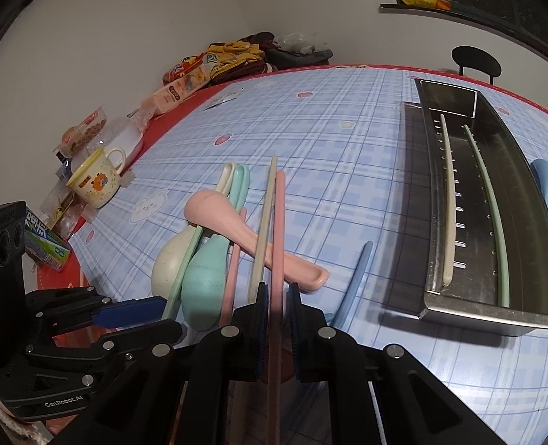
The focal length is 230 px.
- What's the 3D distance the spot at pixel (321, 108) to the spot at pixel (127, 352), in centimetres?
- 33.3 centimetres
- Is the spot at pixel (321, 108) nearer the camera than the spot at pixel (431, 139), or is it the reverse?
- the spot at pixel (431, 139)
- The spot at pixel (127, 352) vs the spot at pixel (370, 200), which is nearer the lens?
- the spot at pixel (127, 352)
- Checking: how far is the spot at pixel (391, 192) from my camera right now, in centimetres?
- 15.5 centimetres
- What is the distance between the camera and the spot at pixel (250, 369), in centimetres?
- 6.3 centimetres
